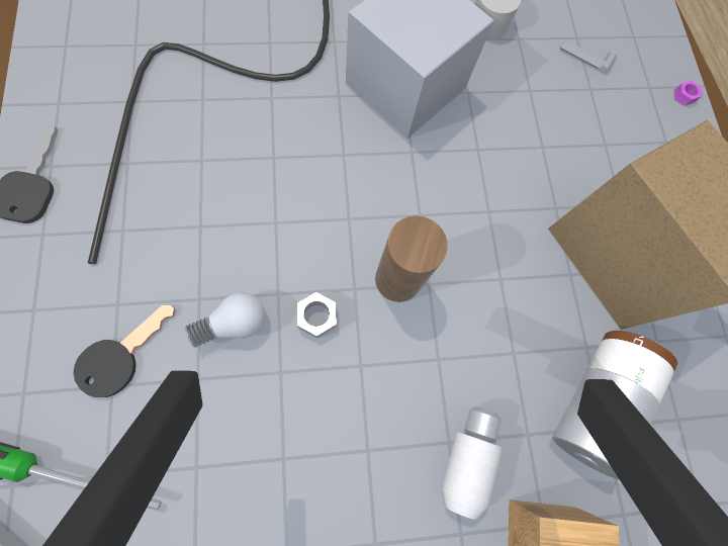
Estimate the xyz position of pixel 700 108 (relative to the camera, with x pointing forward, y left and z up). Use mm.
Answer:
(284, -217, 106)

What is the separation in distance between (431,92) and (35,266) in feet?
0.74

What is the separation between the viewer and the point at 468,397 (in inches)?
8.79

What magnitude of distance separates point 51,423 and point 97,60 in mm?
206

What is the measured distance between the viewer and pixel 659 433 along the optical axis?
22.5 centimetres

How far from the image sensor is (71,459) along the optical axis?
0.20 m

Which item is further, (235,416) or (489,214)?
(489,214)

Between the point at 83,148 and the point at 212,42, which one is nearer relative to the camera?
the point at 83,148

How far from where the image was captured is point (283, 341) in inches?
8.85

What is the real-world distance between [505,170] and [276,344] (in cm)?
16.5

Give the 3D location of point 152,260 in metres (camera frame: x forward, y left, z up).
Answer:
(0.232, 0.112, 0.007)

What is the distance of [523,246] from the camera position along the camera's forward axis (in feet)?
0.81

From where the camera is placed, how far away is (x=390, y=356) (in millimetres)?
226

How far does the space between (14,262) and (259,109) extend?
0.15 metres

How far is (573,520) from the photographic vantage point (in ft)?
0.60

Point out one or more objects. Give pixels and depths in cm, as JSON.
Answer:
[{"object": "plug", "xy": [473, 465], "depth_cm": 19.4}, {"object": "nut", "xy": [309, 303], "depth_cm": 22.2}, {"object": "key", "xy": [115, 358], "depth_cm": 21.3}, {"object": "cylinder", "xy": [410, 258], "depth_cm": 18.2}, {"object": "screwdriver", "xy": [27, 466], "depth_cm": 19.3}, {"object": "bulb", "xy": [229, 320], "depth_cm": 20.5}]

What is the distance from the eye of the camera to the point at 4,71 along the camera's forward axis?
25.9 centimetres
